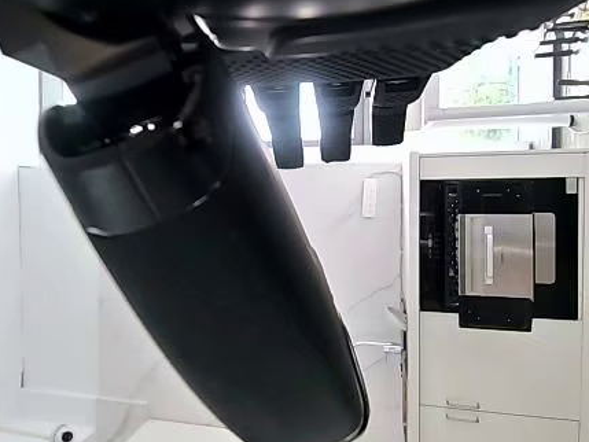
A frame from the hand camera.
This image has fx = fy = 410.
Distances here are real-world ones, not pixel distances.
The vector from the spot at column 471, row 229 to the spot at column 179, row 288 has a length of 150 centimeters.
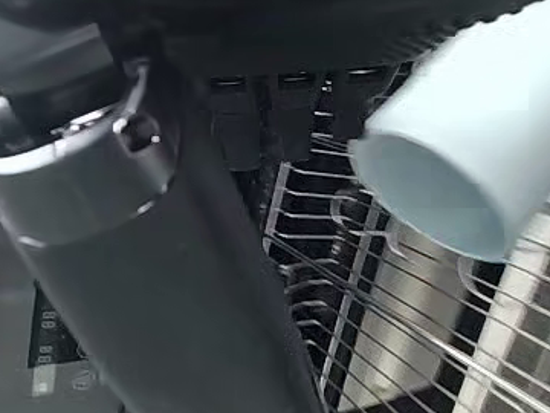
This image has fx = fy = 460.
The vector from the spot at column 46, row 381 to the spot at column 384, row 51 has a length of 30 centimeters.
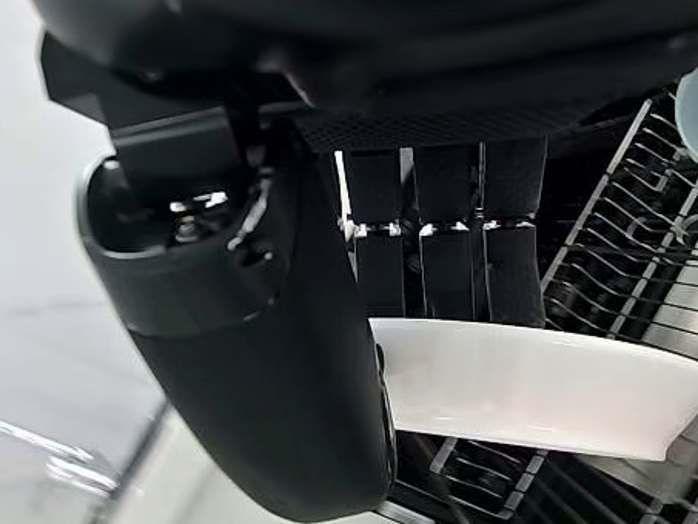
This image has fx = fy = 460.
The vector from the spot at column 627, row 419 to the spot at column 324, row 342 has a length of 10 centimeters.
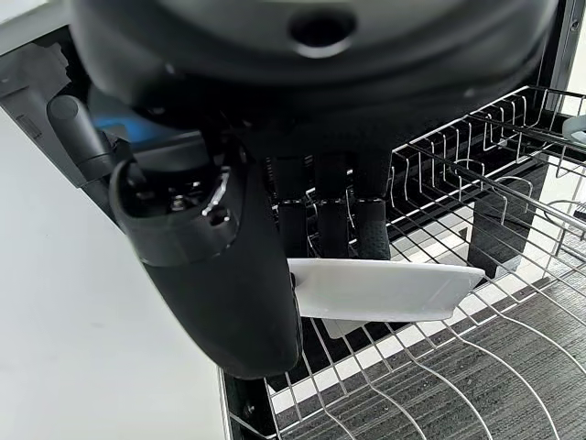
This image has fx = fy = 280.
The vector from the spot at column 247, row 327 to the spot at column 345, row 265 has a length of 5 centimeters.
